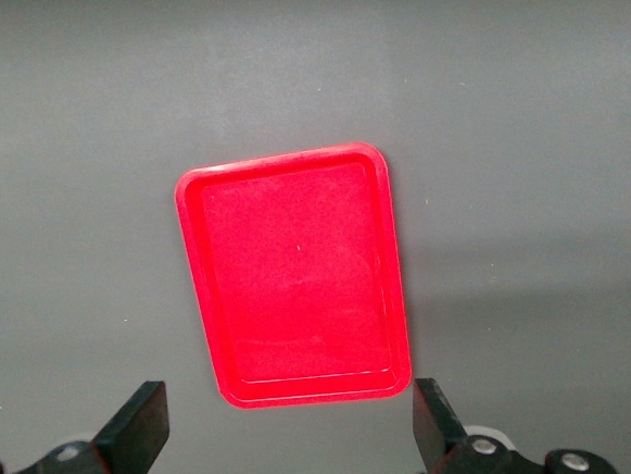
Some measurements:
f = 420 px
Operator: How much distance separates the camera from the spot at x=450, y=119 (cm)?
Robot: 50.0 cm.
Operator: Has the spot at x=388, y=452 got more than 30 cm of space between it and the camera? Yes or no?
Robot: Yes.
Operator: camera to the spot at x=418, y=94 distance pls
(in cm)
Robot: 49.8 cm.
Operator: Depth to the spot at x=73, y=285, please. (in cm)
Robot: 59.8 cm.
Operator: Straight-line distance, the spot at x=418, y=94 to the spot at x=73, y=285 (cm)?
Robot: 53.4 cm.
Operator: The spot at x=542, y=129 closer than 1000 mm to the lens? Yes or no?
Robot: Yes.
